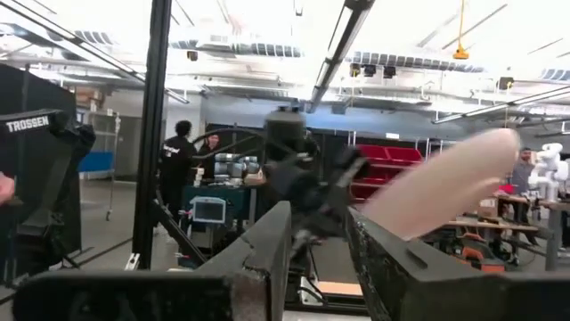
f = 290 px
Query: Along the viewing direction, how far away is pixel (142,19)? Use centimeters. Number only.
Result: 357.2
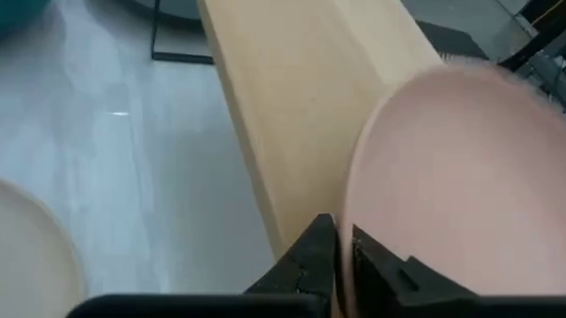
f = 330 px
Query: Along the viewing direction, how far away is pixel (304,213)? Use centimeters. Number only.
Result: 12.6
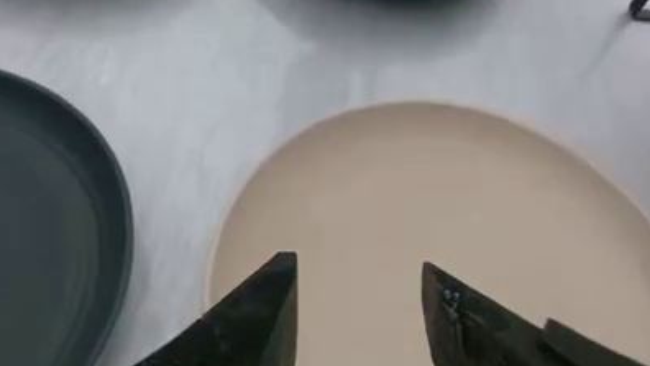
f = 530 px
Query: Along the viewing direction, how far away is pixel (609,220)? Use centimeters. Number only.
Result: 25.8
